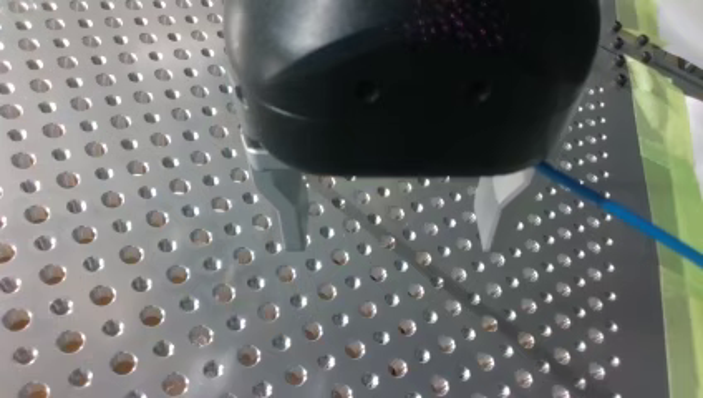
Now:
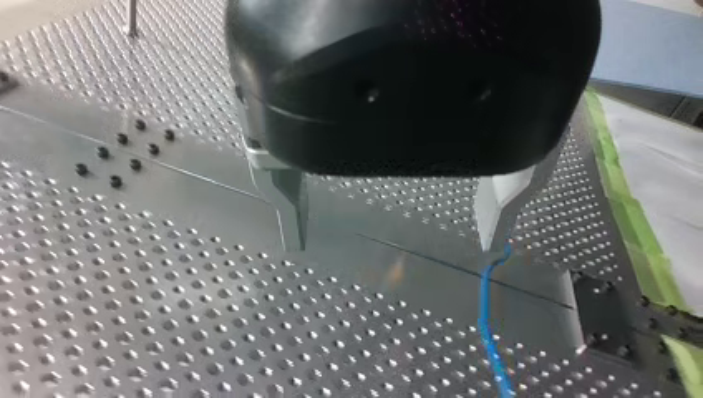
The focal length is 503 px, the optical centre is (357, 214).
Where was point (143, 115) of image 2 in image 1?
out of view
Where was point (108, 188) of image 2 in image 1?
out of view
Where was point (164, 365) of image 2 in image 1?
out of view
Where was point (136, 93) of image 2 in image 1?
out of view
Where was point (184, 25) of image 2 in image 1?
out of view
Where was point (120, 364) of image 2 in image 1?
out of view
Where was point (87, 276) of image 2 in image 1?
out of view
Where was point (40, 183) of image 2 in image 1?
out of view
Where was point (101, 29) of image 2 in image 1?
out of view
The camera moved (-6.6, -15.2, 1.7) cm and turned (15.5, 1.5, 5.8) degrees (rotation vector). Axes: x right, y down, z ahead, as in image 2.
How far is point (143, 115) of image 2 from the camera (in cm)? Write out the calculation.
Same point in image 1: out of view, so can't triangulate
Estimated depth ≈ 51.2 cm
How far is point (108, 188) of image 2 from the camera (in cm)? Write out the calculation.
Same point in image 1: out of view, so can't triangulate
Estimated depth ≈ 41.6 cm
